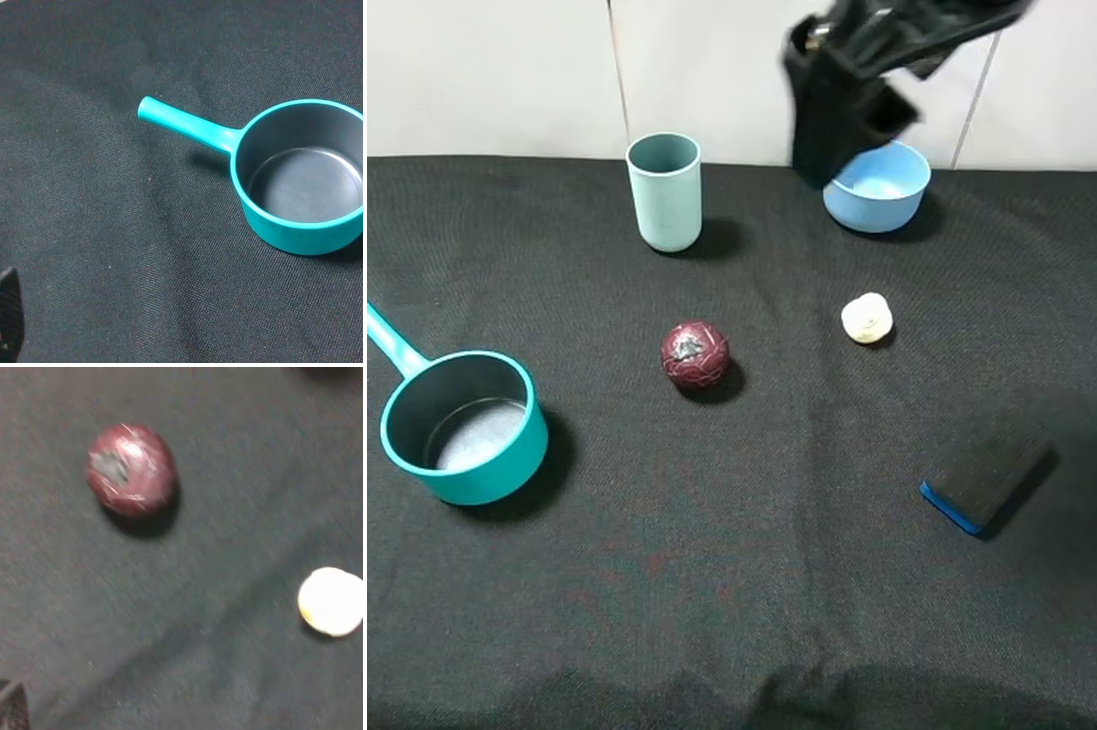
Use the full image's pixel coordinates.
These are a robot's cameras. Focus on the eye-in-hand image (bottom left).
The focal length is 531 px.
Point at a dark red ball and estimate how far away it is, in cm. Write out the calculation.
Position in the image: (131, 468)
Opposite edges: (92, 447), (171, 493)
Size in pixels = sqrt((171 - 92)^2 + (493 - 447)^2) = 91 px
Physical size: about 5.8 cm
Depth = focal length * physical size / size in pixels = 531 * 5.8 / 91 = 33.8 cm
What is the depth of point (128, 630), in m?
0.390
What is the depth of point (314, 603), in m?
0.379
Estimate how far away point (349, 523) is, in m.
0.412
